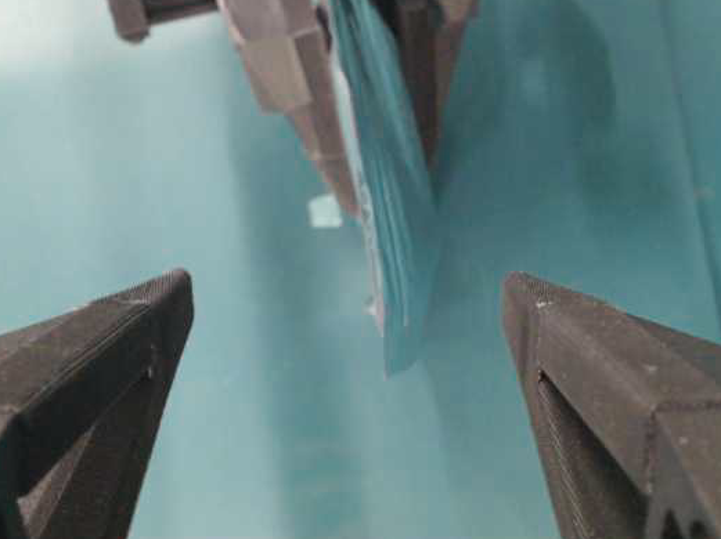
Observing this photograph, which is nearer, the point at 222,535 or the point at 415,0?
the point at 415,0

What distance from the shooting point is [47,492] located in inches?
4.82

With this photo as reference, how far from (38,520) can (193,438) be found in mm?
247

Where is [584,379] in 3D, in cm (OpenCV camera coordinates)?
(2.7, 1.3, 11.0)

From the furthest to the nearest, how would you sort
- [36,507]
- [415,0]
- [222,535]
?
[222,535]
[415,0]
[36,507]

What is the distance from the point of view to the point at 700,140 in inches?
14.50

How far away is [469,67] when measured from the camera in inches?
14.63

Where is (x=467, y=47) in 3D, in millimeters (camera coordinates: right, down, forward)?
(44, -92, 372)

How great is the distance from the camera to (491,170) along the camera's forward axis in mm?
369

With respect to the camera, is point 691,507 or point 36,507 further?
point 36,507

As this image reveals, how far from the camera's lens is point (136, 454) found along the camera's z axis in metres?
0.13

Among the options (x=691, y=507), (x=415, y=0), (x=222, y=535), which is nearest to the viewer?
(x=691, y=507)

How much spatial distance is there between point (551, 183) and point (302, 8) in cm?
14.0

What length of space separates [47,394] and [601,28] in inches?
12.76

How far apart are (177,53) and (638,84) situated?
0.19 metres

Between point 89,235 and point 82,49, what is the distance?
3.10 inches

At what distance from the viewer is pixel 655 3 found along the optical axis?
37.2cm

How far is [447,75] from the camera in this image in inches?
11.88

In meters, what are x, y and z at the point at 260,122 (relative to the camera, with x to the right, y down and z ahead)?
(-0.041, -0.061, 0.371)

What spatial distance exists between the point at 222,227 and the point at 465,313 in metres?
0.10

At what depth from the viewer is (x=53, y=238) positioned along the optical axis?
0.37 meters

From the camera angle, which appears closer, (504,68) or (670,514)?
(670,514)

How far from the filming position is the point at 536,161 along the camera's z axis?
14.51 inches
